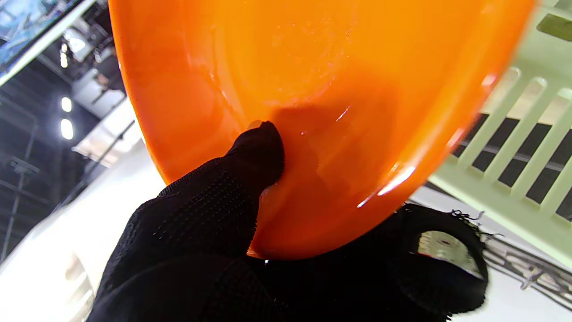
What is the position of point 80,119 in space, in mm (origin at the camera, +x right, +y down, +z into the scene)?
(-2894, -680, 3549)

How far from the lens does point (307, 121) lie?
0.126 metres

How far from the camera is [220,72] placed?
0.536 feet

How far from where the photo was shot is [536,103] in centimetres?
19.9

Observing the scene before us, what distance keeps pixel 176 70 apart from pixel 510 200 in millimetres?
259

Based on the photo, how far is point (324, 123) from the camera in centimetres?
11.9

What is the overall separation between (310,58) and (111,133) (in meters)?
2.919

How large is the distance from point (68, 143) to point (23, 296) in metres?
4.011

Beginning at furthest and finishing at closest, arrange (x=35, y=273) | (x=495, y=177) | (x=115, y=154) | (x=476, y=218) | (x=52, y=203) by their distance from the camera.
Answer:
(x=52, y=203) → (x=115, y=154) → (x=35, y=273) → (x=476, y=218) → (x=495, y=177)

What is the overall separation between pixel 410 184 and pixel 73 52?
470.3 cm

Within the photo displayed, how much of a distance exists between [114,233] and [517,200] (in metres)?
0.799

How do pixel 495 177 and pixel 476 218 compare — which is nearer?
pixel 495 177

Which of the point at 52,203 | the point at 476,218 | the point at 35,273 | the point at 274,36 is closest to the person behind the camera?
the point at 274,36

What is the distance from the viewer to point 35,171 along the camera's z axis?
323.1cm

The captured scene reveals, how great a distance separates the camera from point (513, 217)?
178 millimetres

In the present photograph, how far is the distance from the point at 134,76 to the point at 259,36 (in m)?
0.082

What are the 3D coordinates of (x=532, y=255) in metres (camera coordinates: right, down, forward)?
(0.330, 0.116, 0.311)

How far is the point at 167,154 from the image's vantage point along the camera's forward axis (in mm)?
156

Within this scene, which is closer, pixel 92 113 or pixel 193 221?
pixel 193 221

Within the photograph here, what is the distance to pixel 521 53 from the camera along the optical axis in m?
0.208

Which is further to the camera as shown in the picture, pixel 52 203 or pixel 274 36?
pixel 52 203

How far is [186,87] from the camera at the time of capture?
16.5cm

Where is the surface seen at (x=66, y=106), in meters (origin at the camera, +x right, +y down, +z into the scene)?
(-3.235, -0.903, 3.706)
